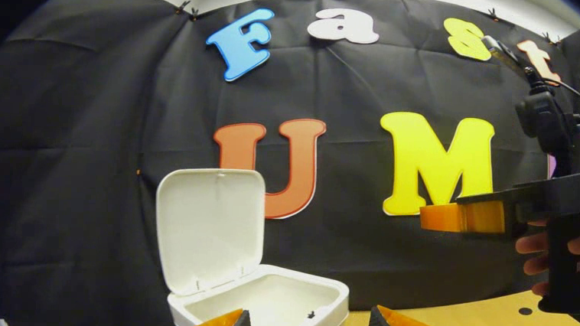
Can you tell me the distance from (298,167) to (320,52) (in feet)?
1.406

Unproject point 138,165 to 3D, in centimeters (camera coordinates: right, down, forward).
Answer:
(-49.6, -1.7, 69.9)

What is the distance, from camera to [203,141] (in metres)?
0.717

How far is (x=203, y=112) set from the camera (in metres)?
0.742

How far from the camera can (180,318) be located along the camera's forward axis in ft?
0.704

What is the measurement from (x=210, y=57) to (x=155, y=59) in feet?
0.749

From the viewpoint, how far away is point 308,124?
0.665 metres

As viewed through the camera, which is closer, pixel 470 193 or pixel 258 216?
pixel 258 216

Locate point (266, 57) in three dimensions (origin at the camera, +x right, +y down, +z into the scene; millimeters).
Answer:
(-83, -398, 740)

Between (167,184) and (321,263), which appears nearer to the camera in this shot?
(167,184)

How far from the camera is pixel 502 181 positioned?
1.633 ft

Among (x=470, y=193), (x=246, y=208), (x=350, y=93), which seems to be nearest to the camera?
(x=246, y=208)

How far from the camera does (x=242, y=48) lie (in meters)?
0.770

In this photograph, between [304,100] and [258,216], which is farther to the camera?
[304,100]

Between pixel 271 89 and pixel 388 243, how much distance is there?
60.1 centimetres

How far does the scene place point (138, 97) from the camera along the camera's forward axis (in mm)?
712

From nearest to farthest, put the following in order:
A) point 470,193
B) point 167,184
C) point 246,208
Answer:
point 167,184
point 246,208
point 470,193

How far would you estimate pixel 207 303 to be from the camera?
0.276 meters

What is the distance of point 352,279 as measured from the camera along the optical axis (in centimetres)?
57.0

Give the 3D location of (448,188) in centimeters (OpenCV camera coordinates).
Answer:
(40.7, 5.7, 53.7)

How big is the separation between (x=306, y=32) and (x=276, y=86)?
26.7 centimetres

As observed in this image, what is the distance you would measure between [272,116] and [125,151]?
483 mm

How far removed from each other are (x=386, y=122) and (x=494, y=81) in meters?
0.447
